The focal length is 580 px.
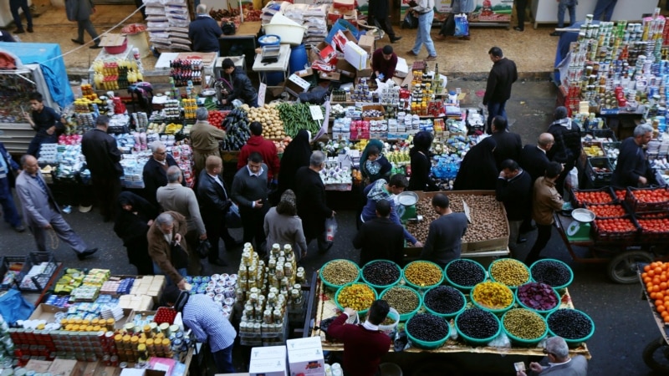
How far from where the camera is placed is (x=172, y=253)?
6.89 m

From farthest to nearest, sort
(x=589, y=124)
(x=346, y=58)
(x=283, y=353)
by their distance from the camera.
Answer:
(x=346, y=58) → (x=589, y=124) → (x=283, y=353)

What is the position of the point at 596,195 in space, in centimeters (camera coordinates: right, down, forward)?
(368, 10, 812)

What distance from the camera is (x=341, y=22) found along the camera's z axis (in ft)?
42.2

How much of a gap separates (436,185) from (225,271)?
11.4 feet

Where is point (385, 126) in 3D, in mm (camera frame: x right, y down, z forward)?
(880, -1069, 10055)

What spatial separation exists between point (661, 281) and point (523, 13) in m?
9.96

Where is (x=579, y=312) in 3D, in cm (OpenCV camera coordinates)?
(262, 133, 619)

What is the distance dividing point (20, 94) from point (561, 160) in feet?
30.1

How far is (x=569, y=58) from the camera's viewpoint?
11.5 meters

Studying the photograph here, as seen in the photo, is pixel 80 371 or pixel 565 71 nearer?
pixel 80 371

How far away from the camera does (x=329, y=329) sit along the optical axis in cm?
553

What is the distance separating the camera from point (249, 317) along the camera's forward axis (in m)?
6.23

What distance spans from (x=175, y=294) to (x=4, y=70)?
617 cm

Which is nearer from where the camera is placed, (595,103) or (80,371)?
(80,371)

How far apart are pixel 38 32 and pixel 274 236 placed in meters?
11.7

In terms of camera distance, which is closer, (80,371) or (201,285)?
(80,371)

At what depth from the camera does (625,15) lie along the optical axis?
14445 mm

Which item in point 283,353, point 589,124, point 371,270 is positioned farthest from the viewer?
point 589,124

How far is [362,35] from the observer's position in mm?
12859

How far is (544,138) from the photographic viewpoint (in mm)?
7875

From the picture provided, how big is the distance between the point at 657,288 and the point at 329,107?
19.5 feet

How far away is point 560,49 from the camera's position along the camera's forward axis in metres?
12.1
